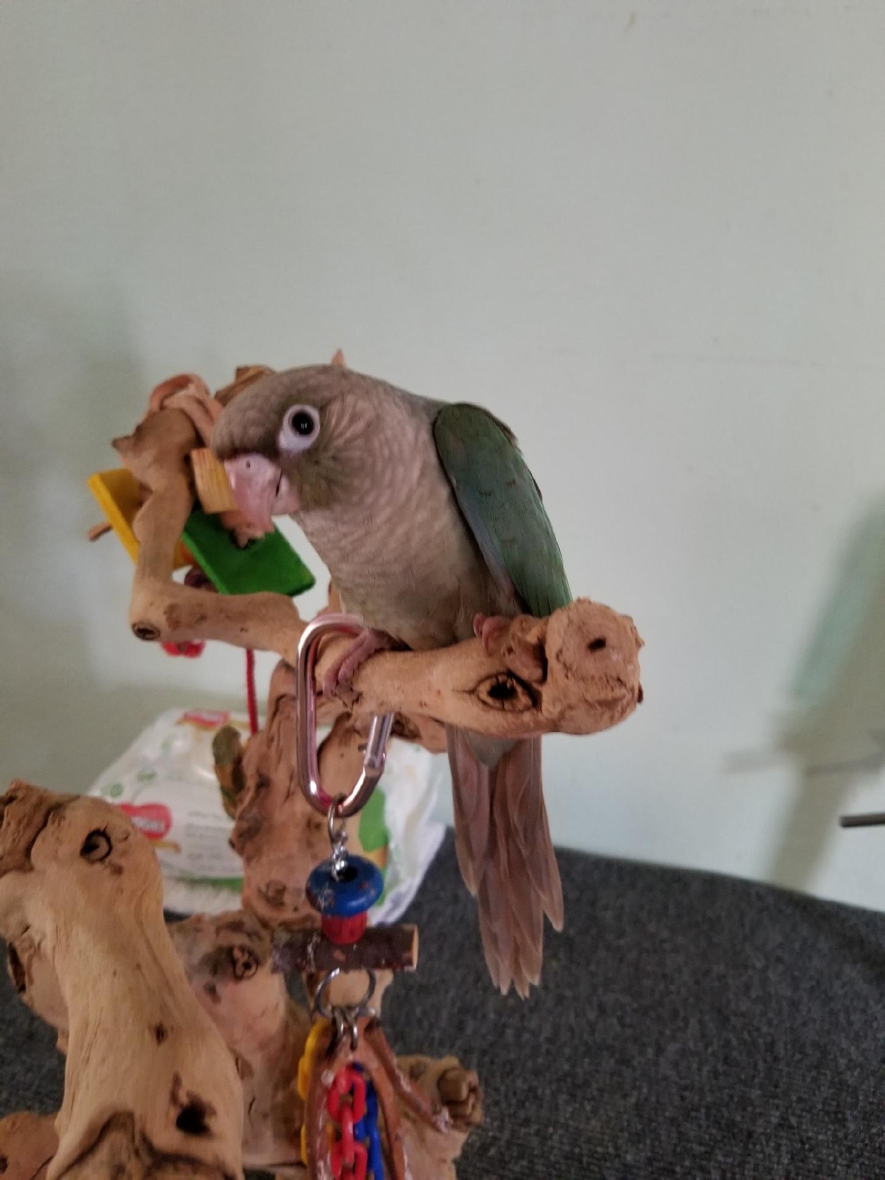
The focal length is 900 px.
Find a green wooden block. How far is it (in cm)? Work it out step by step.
Position in the image: (247, 561)
Endpoints: (182, 534), (312, 586)
Span in pixels = sqrt((312 - 182)**2 + (586 - 534)**2) = 140 px
Real span ~ 5.9 cm
Distance = focal length * real span / span in pixels = 900 * 5.9 / 140 = 37.9 cm
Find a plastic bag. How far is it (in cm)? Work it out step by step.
Position in the image: (205, 826)
Endpoints: (89, 791), (442, 833)
Span in pixels = sqrt((442 - 89)**2 + (833 - 791)**2) = 355 px
Real span ~ 22.9 cm
Distance = focal length * real span / span in pixels = 900 * 22.9 / 355 = 58.1 cm
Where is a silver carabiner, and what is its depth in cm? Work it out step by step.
Position in the image: (311, 726)
Endpoints: (317, 620), (346, 818)
Span in pixels = sqrt((346 - 317)**2 + (818 - 620)**2) = 200 px
Real span ~ 6.5 cm
Distance = focal length * real span / span in pixels = 900 * 6.5 / 200 = 29.2 cm
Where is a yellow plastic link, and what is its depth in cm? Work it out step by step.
Position in the image: (309, 1068)
Endpoints: (301, 1161), (319, 1020)
Span in pixels = sqrt((319 - 301)**2 + (1161 - 1020)**2) = 142 px
Real span ~ 4.7 cm
Distance = focal length * real span / span in pixels = 900 * 4.7 / 142 = 29.8 cm
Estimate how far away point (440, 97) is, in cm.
45.1
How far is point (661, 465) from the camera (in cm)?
50.2
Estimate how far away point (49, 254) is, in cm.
52.0
